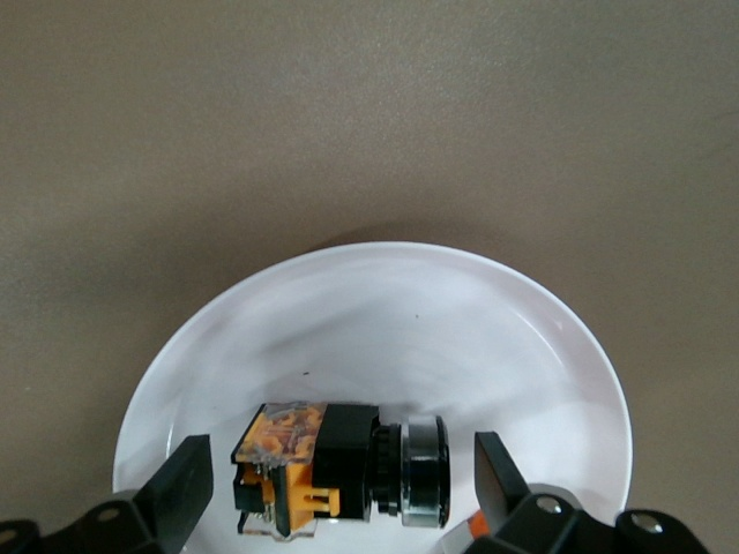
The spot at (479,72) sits 5.8in from the camera.
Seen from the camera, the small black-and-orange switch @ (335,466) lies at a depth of 5.3in.
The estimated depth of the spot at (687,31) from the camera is 5.9in.
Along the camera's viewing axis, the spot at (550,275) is 6.6in out.
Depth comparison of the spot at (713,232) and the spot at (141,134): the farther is the spot at (713,232).
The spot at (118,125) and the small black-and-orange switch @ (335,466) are 5.0in apart.
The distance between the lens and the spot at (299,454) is 5.4in.
